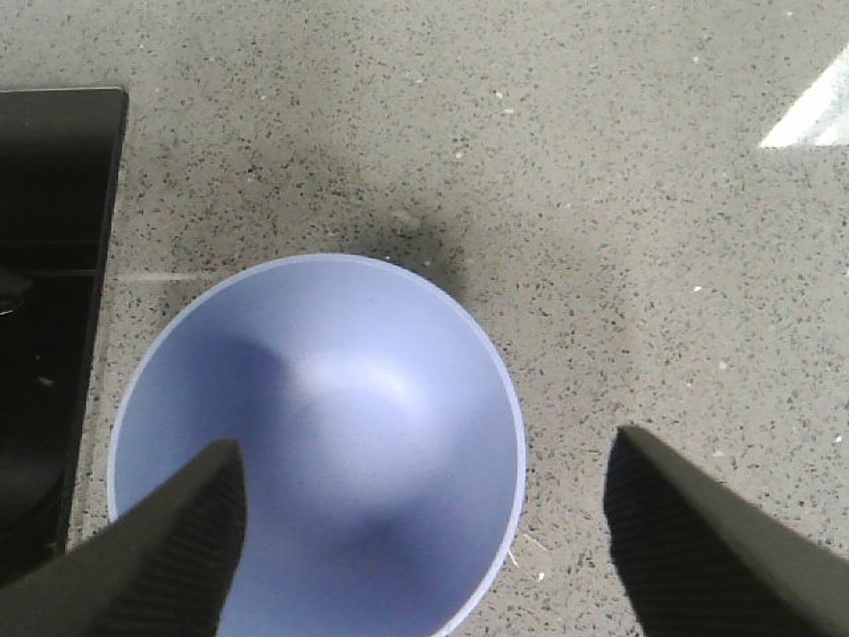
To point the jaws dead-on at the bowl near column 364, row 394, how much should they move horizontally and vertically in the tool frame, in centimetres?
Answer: Left 2.9 cm, down 7.3 cm.
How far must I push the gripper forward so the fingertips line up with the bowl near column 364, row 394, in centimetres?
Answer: About 16.7 cm.
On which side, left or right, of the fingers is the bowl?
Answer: Left.
